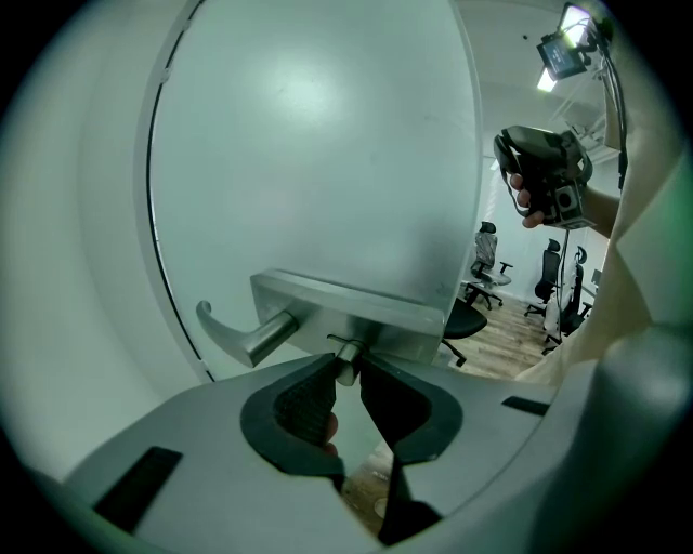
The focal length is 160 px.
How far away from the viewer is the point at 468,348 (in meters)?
1.280

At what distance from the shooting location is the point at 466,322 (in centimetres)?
100.7

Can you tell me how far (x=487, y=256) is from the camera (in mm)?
2045

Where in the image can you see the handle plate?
(363, 307)

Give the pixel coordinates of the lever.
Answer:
[239,337]
